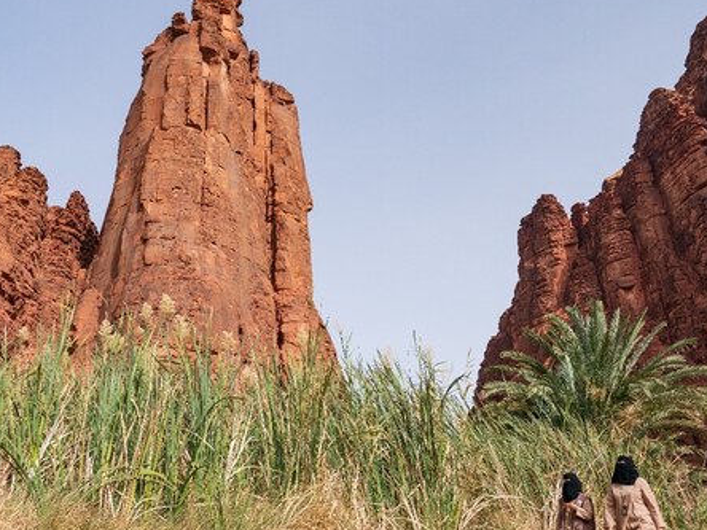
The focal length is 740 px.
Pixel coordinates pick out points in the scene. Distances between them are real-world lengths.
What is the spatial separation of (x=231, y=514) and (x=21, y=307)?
23.5m

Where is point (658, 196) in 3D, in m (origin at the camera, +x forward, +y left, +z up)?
(45.30, -18.35, 4.11)

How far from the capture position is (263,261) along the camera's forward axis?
27865 mm

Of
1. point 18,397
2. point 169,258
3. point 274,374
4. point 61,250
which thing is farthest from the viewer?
point 61,250

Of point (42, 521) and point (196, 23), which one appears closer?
point (42, 521)

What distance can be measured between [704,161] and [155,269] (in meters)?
31.7

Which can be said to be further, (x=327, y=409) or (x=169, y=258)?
(x=169, y=258)

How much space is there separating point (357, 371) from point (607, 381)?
12.4 metres

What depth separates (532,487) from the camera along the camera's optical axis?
8317 millimetres

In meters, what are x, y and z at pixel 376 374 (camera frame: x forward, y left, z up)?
(6.10, -0.19, -0.90)

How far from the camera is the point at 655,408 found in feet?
58.5

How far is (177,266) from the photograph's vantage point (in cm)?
2306

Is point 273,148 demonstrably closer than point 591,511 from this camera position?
No

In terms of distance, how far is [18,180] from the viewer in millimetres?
28745

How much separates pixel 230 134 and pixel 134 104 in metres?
4.33

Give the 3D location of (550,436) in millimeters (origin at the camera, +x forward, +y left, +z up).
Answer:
(9195, -2428, -2128)

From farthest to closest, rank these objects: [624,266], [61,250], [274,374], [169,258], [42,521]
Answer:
[624,266] > [61,250] > [169,258] > [274,374] > [42,521]

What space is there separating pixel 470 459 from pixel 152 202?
19.9 metres

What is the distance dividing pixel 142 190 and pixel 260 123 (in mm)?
9352

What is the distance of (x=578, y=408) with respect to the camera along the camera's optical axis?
1654 cm

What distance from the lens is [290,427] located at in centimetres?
568

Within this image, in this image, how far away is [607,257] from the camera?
46.7 m

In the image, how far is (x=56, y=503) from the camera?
4.51 m
